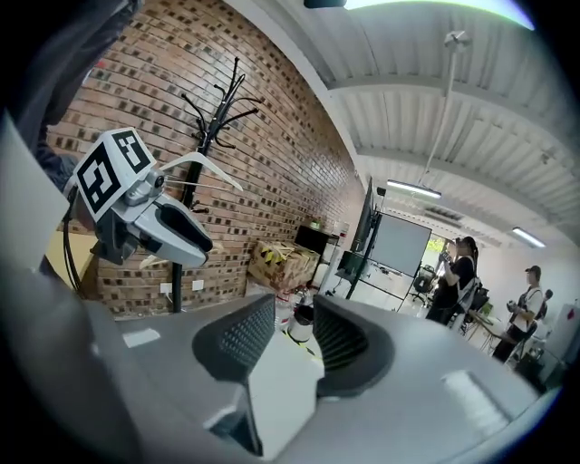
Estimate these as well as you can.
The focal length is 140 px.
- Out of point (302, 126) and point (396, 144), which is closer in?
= point (302, 126)
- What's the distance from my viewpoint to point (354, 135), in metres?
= 2.07
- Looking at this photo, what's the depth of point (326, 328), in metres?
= 0.09
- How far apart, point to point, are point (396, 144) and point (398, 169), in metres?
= 0.93
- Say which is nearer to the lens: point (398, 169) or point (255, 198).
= point (255, 198)
